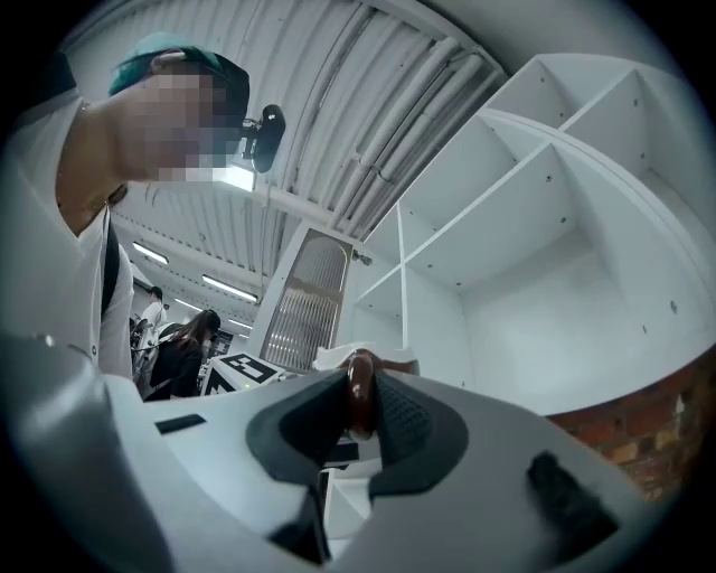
Operator: Depth estimate for the brown handle @ (x=359, y=386), please.
Robot: roughly 3.8 in
Operator: What's the range from the camera to the spot at (x=261, y=280)?
Robot: roughly 119.4 in
Operator: How far back from the spot at (x=369, y=221) is the spot at (x=257, y=246) along the optical axis?
Robot: roughly 39.2 in
Operator: quick q: the spot at (x=411, y=232) farther from cam than the spot at (x=285, y=391)?
Robot: yes
Operator: Depth of the spot at (x=317, y=345) from the viewer?
Robot: roughly 19.9 in
Operator: distance from camera to the spot at (x=229, y=368)?
Robot: roughly 5.1 in
